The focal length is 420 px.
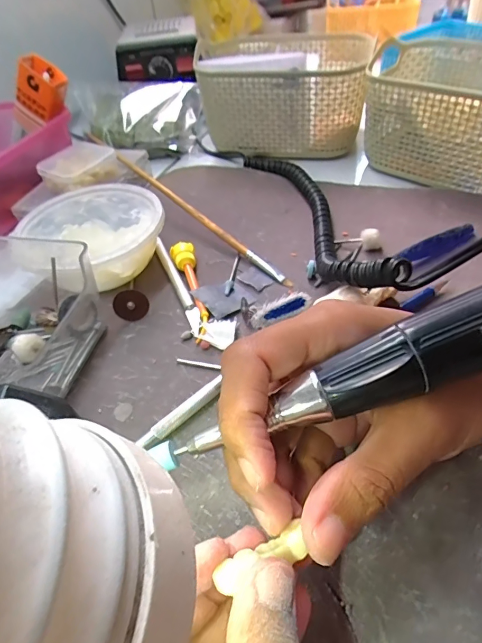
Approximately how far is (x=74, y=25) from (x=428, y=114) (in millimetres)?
485

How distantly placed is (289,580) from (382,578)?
69mm

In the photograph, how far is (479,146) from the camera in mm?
322

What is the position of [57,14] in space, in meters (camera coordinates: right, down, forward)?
(-0.235, -0.392, 0.539)

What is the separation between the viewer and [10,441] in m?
0.063

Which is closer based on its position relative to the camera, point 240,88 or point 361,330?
point 361,330

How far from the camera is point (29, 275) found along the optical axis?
10.74 inches

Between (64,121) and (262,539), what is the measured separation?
1.414 ft

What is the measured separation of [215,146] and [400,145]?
0.191 meters

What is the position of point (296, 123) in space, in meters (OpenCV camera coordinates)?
(0.052, -0.187, 0.399)

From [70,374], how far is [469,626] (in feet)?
0.729

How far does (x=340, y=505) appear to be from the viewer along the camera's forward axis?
0.435ft

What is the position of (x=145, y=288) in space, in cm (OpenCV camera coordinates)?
(-7.0, -2.4, 30.8)

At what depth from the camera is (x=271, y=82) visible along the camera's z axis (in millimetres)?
379

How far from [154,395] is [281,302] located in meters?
0.094

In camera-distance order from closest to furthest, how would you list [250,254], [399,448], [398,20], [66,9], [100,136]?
[399,448] → [250,254] → [100,136] → [66,9] → [398,20]

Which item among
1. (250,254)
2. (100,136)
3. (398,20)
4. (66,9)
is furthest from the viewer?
(398,20)

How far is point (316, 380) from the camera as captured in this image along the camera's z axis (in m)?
0.143

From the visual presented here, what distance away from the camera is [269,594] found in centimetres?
11.9

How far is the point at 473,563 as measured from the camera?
17.1 cm

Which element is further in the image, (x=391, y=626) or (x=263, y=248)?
(x=263, y=248)

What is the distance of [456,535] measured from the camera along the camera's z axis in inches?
7.03

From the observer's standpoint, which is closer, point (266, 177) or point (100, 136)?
point (266, 177)
